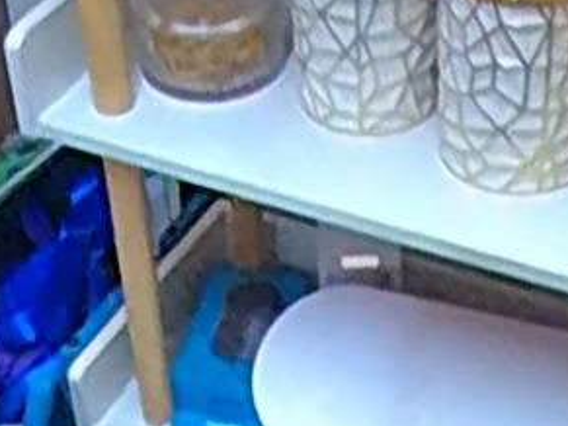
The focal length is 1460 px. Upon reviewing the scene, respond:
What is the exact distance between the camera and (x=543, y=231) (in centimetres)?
93.6

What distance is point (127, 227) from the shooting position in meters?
1.155

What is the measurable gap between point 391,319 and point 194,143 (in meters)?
0.239

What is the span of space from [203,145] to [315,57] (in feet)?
0.337

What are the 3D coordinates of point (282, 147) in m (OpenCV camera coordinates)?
(-0.001, -0.046, 1.015)

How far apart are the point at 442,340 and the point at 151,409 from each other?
0.844ft

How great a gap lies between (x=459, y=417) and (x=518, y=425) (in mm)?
51

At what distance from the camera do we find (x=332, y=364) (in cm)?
117.1

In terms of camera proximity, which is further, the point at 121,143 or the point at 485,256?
the point at 121,143

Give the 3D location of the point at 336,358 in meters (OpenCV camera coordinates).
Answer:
(0.042, 0.116, 1.171)

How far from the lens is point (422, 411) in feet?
3.833

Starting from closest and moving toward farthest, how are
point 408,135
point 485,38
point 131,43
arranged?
point 485,38 < point 408,135 < point 131,43

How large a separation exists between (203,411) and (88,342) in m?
0.113

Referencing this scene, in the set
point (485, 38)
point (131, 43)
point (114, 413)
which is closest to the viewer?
point (485, 38)

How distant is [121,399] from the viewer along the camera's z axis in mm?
1231

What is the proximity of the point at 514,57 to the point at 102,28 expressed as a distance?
14.38 inches

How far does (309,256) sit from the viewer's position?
4.191 feet

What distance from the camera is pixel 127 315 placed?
120.2cm

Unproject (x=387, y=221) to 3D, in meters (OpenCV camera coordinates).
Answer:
(0.067, 0.006, 0.944)

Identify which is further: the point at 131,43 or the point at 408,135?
the point at 131,43

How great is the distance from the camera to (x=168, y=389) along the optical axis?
4.117 feet

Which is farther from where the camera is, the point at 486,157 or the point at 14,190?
the point at 14,190

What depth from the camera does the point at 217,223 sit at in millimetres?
1313
